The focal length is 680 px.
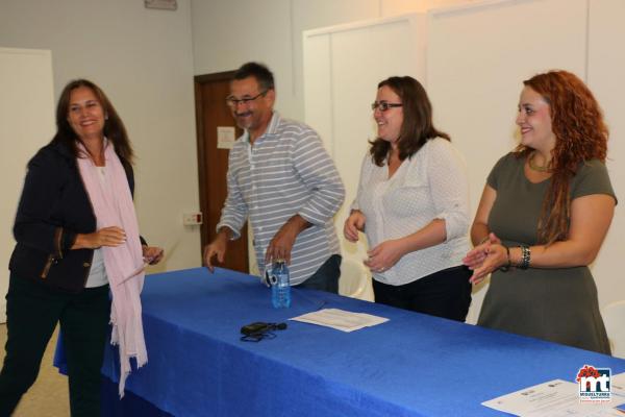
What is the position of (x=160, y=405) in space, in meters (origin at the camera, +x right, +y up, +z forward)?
(-0.51, -0.66, 2.27)

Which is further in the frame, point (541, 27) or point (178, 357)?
point (541, 27)

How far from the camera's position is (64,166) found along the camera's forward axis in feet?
7.88

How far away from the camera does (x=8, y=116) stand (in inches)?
193

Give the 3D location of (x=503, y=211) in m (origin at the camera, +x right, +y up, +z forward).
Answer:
(0.59, -0.01, 2.10)

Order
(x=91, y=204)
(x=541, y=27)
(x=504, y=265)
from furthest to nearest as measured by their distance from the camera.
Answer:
1. (x=541, y=27)
2. (x=91, y=204)
3. (x=504, y=265)

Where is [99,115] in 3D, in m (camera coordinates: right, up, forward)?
(-0.79, 0.35, 2.52)

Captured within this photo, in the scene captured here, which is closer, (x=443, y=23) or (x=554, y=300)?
(x=554, y=300)

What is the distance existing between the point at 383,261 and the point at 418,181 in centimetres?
32

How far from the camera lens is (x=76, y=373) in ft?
8.32

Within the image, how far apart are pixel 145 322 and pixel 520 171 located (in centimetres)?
138

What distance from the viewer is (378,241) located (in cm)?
247

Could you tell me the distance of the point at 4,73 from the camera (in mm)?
4863

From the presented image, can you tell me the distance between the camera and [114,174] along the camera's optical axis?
8.45ft

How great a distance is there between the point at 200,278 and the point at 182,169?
3823 mm

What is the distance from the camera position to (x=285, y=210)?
2.69 meters

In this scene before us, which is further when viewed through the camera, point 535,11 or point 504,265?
point 535,11

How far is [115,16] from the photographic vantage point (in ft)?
20.0

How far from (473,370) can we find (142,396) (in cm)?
128

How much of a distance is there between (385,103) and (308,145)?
1.21 feet

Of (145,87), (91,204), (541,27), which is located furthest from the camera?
(145,87)

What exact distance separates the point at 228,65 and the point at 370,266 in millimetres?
4278

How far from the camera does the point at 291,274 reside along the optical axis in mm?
2684
